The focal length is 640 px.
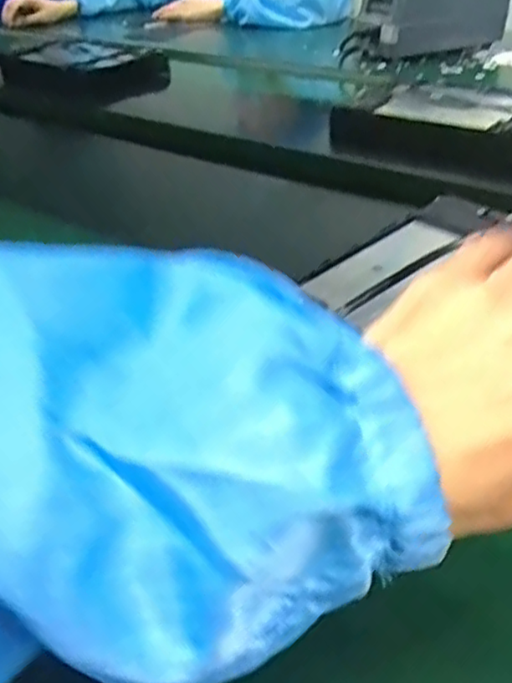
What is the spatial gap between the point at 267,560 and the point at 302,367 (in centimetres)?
4.4

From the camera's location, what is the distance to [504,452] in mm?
151

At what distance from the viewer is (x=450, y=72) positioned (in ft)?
2.903

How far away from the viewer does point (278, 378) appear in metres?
0.146

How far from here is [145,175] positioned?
806 millimetres

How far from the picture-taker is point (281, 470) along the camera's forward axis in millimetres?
138

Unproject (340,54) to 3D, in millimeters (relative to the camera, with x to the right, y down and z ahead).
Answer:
(132, -451, 1013)

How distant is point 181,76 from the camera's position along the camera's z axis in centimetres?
116.4

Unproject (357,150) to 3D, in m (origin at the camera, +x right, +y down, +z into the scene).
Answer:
(0.112, -0.211, 0.707)

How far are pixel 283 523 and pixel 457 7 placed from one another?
39.94 inches

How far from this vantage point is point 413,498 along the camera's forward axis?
14.6 centimetres

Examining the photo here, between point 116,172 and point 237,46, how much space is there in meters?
0.709

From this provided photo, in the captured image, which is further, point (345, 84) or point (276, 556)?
point (345, 84)

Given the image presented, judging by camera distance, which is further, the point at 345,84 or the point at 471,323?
the point at 345,84

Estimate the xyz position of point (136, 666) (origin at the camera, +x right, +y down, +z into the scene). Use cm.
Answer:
(-2.5, 6.8, 13.4)

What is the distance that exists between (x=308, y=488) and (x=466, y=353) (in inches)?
2.26

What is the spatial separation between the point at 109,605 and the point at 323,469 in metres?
0.053

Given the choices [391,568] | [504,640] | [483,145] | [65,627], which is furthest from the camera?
[504,640]

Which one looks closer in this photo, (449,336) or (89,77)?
(449,336)

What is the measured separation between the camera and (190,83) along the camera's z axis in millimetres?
1221

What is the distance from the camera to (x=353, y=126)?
2.313 ft

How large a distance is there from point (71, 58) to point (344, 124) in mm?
534

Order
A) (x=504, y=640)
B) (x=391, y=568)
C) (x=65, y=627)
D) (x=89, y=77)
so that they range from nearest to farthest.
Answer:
(x=65, y=627), (x=391, y=568), (x=504, y=640), (x=89, y=77)
